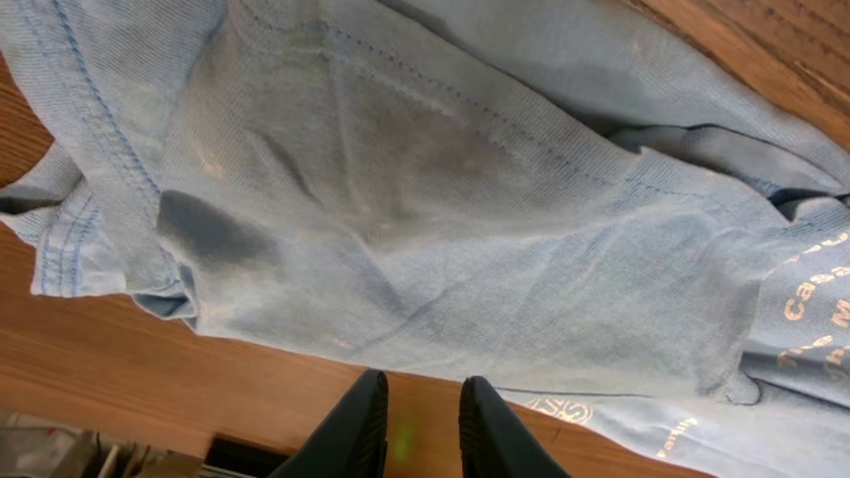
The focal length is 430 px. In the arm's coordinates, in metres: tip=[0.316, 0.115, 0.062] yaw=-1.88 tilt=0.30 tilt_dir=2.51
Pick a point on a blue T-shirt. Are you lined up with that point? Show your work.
Blue T-shirt: at (438, 199)
Going straight down, the gripper lands at: (444, 203)
Gap right in the picture ≈ -0.001 m
Gap up in the picture ≈ 0.014 m
Picture right, in the arm's axes = (cos(yaw), sin(yaw)) = (cos(-1.88), sin(-1.88)) = (-0.304, -0.953)
Picture up, in the arm's axes = (-sin(yaw), cos(yaw)) = (0.953, -0.304)
Move = gap right · picture right + gap up · picture up = -0.001 · (-0.304, -0.953) + 0.014 · (0.953, -0.304) = (0.014, -0.003) m
New position = tip + move = (0.316, 0.115) + (0.014, -0.003) = (0.330, 0.112) m
Distance to move = √(0.014² + (-0.003)²) = 0.014 m
Lined up (within 0.02 m)? 0.014 < 0.02, so yes
